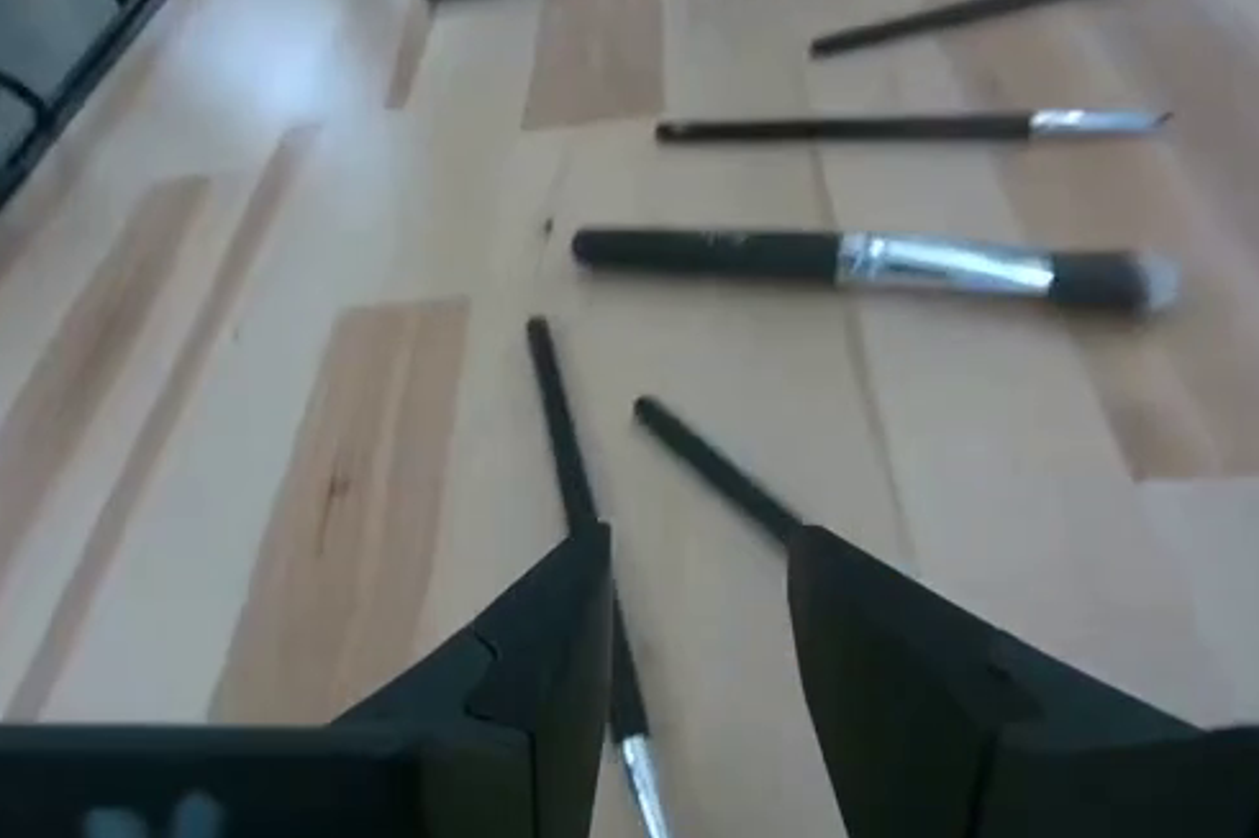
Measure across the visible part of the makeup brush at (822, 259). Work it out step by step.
Real size: about 13.8 cm
Opposite edges: (572, 241), (1178, 286)
Apparent size = sqrt((1178 - 572)^2 + (286 - 241)^2) = 608 px
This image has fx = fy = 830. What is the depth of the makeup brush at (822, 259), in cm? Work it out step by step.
Distance from the camera = focal length * real size / apparent size = 830 * 13.8 / 608 = 18.8 cm
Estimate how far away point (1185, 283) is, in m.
0.18
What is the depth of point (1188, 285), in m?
0.18
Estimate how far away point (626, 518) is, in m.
0.17
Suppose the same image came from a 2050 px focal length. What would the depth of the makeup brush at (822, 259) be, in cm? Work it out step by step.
Distance from the camera = focal length * real size / apparent size = 2050 * 13.8 / 608 = 46.5 cm
